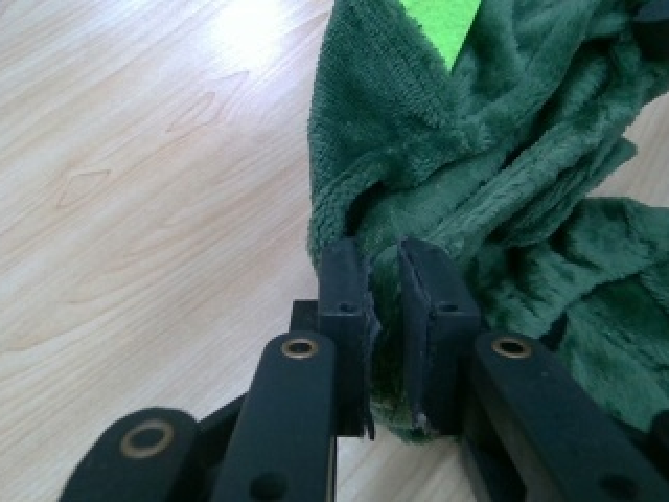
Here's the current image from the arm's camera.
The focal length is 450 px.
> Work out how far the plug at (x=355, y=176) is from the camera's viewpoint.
I don't see any plug in this image.
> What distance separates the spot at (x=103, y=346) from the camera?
Estimated at 19.5 cm.
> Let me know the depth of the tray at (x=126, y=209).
I can't see the tray here.
